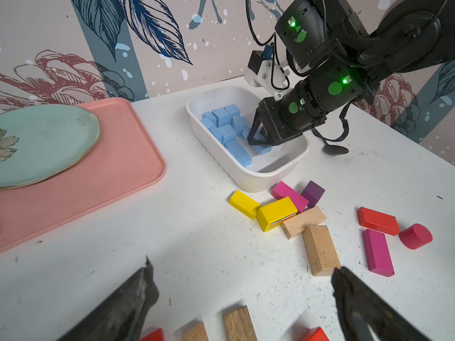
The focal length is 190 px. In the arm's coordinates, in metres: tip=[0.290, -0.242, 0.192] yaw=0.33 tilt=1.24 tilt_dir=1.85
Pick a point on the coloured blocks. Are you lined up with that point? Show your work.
Coloured blocks: at (276, 212)
Going straight down, the gripper lands at: (221, 326)
Offset right in the picture ≈ 0.075 m
Offset up in the picture ≈ 0.127 m
Picture right, in the arm's axes = (cos(yaw), sin(yaw)) = (cos(0.33), sin(0.33)) = (0.946, 0.324)
Picture up, in the arm's axes = (-sin(yaw), cos(yaw)) = (-0.324, 0.946)
Move = offset right × picture right + offset up × picture up = 0.075 × (0.946, 0.324) + 0.127 × (-0.324, 0.946) = (0.030, 0.144) m
Goal = tip + move = (0.290, -0.242) + (0.030, 0.144) = (0.320, -0.098) m
Length of the move = √(0.030² + 0.144²) = 0.147 m
Lined up (within 0.02 m)? 0.147 ≥ 0.02, so no
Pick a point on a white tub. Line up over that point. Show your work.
White tub: at (268, 174)
Going straight down, the gripper lands at: (221, 326)
Offset right in the picture ≈ 0.057 m
Offset up in the picture ≈ 0.167 m
Picture right, in the arm's axes = (cos(yaw), sin(yaw)) = (cos(0.33), sin(0.33)) = (0.946, 0.324)
Picture up, in the arm's axes = (-sin(yaw), cos(yaw)) = (-0.324, 0.946)
Move = offset right × picture right + offset up × picture up = 0.057 × (0.946, 0.324) + 0.167 × (-0.324, 0.946) = (0.000, 0.176) m
Goal = tip + move = (0.290, -0.242) + (0.000, 0.176) = (0.290, -0.066) m
Length of the move = √(0.000² + 0.176²) = 0.176 m
Lined up already (within 0.02 m)? 0.176 ≥ 0.02, so no
